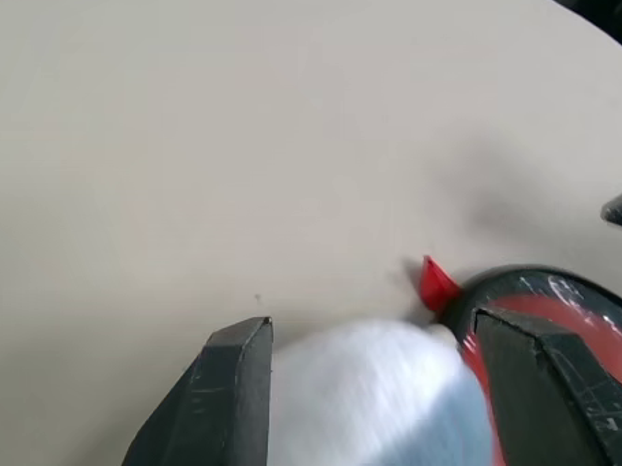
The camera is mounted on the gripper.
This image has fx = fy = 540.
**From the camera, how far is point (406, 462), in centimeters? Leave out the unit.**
12.7

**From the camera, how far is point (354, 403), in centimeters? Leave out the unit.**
13.4

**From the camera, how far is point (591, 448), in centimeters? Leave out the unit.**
6.1

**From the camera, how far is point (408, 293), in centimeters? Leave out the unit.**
25.6

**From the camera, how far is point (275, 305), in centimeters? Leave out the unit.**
22.4

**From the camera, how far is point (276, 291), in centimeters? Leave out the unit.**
22.9

